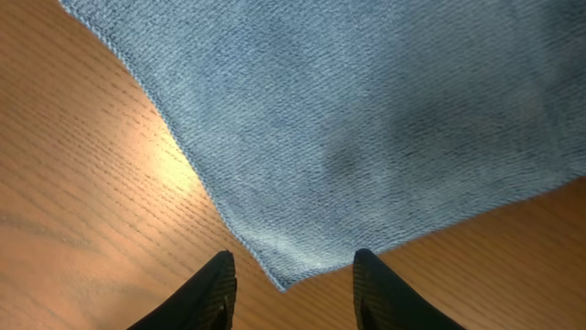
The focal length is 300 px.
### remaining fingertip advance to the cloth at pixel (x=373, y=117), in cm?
Approx. 5.4 centimeters.

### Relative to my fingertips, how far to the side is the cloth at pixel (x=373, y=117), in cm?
Approximately 3.6 centimeters right.

